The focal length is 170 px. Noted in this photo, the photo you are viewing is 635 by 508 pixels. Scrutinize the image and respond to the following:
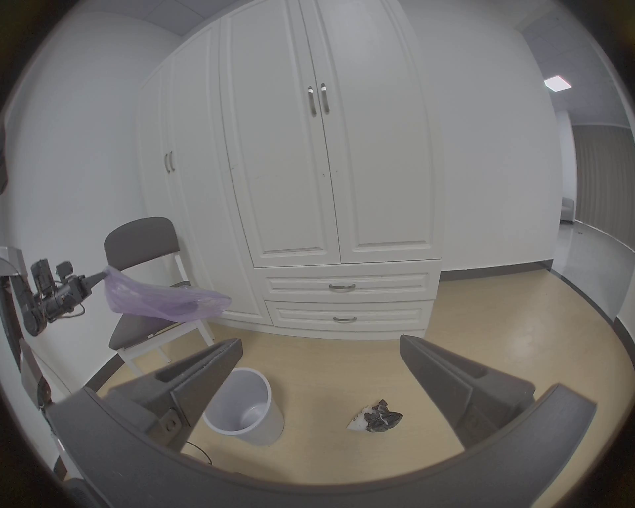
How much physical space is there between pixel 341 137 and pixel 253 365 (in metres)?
1.052

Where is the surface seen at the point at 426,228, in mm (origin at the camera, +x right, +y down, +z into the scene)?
(390, -92, 546)

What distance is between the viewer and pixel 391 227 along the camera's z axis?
0.575m

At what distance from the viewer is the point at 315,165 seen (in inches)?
21.64

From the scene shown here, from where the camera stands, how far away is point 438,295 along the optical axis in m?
1.010

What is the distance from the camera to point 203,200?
0.692m

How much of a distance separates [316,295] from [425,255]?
18.74 inches

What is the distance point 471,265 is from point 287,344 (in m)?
1.439

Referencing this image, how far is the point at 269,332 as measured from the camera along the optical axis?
0.944 metres

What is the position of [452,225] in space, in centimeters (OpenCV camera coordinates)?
(94.4, -20.6, 99.9)

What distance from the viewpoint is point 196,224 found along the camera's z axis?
0.752 meters

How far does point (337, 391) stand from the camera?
1.907 ft

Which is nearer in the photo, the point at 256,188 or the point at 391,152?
the point at 391,152

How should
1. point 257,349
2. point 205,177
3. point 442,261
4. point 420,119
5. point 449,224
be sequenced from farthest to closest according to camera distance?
point 449,224
point 257,349
point 205,177
point 442,261
point 420,119

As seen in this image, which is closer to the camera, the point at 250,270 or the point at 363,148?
the point at 363,148

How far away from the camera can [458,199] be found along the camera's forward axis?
0.928 meters

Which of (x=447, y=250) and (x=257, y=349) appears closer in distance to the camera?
(x=257, y=349)

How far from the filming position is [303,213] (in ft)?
2.051

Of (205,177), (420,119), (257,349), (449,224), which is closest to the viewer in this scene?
(420,119)

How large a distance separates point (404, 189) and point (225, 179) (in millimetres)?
696

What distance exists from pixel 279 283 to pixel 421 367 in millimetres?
742

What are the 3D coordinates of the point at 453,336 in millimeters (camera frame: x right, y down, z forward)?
(704, 424, 687)

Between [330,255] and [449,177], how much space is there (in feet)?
3.233
